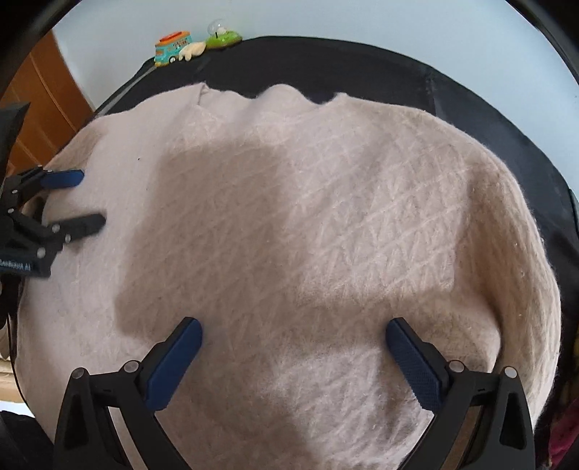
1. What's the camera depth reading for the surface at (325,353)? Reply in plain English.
The distance from the camera to the surface at (325,353) is 3.9 inches.
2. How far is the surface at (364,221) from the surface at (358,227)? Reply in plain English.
distance from the surface at (364,221) to the surface at (358,227) is roughly 0.2 inches
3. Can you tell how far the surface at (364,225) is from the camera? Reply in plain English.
The surface at (364,225) sits 4.5 inches from the camera.
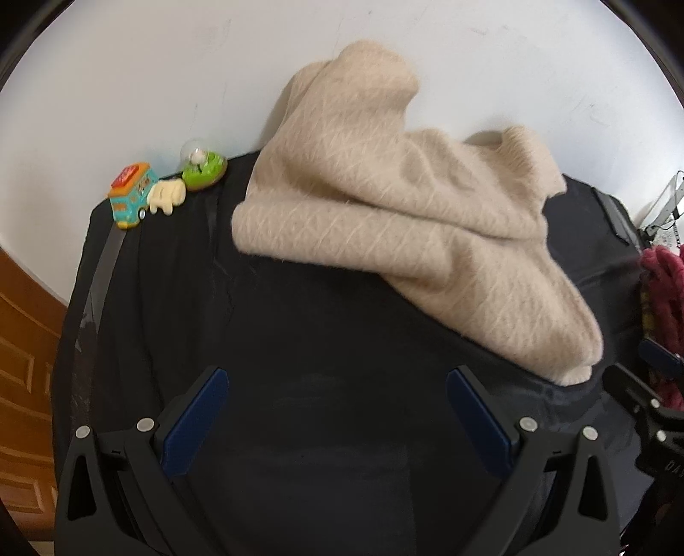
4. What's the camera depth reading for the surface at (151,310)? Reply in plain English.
The distance from the camera to the surface at (151,310) is 7.9 inches.
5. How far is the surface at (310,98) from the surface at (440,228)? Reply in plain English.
distance from the surface at (310,98) to the surface at (440,228) is roughly 7.2 inches
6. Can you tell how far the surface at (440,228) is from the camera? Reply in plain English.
The surface at (440,228) sits 9.1 inches from the camera.
